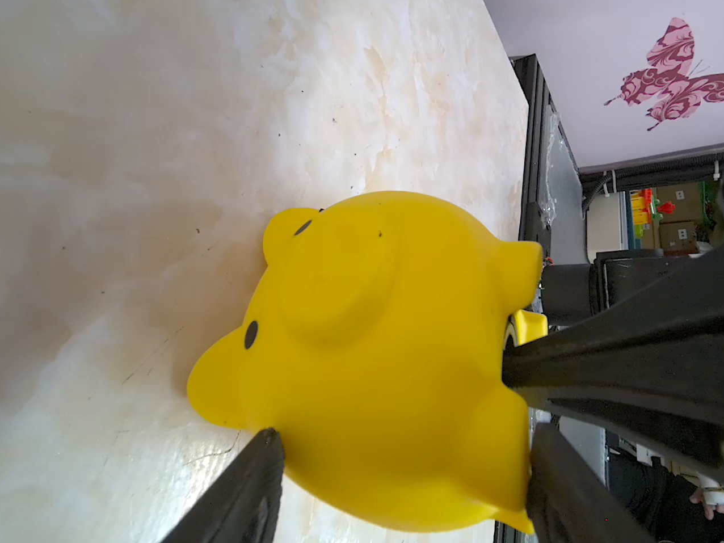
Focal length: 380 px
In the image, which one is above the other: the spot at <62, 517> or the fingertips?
the fingertips
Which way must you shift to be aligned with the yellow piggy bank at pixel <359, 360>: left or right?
left
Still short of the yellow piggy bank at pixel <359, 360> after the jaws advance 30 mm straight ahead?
no
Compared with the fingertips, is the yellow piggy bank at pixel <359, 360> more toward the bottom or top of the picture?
top
